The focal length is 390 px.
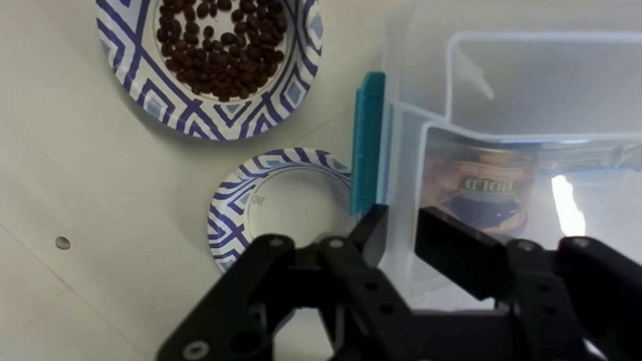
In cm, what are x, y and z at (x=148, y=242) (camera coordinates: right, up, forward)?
(-16.1, -5.8, 36.4)

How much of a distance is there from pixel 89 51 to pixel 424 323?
0.326 metres

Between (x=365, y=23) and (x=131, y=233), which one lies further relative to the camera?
(x=131, y=233)

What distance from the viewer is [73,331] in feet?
1.318

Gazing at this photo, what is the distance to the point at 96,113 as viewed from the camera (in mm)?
320

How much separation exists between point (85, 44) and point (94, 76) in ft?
0.079

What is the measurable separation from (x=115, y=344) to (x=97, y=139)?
0.223 metres

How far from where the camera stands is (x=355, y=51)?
0.304 meters

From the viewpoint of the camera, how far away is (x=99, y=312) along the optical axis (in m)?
0.393

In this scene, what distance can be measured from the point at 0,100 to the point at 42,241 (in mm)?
128

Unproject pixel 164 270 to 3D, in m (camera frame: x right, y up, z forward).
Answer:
(-0.151, -0.086, 0.375)

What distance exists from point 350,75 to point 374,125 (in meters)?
0.115

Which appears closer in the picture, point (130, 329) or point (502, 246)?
point (502, 246)

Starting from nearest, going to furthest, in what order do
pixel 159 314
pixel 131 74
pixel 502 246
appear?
pixel 502 246
pixel 131 74
pixel 159 314

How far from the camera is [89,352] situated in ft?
1.351

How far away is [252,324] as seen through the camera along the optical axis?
0.291 ft

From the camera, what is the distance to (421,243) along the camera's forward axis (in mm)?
153

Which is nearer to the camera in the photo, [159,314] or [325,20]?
[325,20]

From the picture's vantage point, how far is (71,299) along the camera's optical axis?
0.387 metres

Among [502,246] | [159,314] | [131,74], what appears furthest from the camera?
[159,314]

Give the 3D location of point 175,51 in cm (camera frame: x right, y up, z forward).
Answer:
(-11.1, 9.8, 29.9)

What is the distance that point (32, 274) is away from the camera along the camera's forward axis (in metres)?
0.375

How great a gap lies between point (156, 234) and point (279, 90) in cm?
18.1
